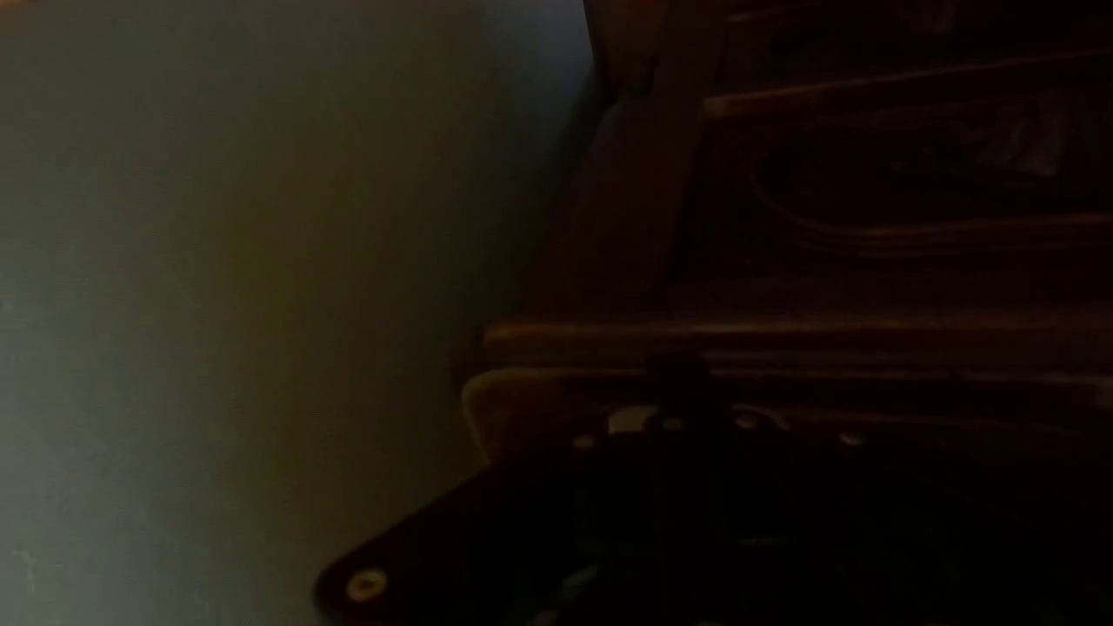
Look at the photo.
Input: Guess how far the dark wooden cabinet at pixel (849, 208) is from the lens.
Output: 279 mm
